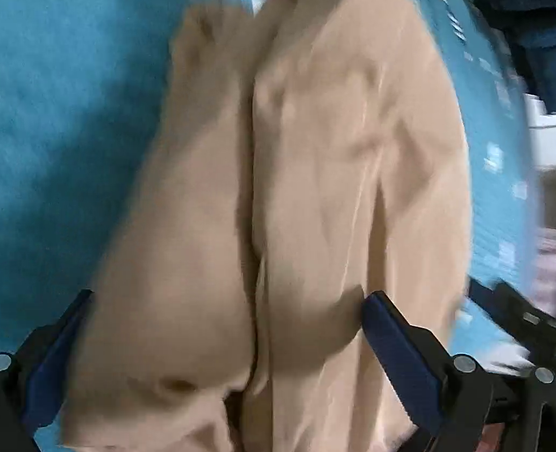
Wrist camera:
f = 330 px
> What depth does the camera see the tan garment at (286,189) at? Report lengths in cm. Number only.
9.8
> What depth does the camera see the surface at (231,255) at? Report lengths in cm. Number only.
9.6
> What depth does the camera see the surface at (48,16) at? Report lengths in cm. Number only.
10.1
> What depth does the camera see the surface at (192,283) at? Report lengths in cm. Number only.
9.1
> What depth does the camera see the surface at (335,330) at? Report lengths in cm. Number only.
10.6
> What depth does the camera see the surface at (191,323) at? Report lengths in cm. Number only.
9.0
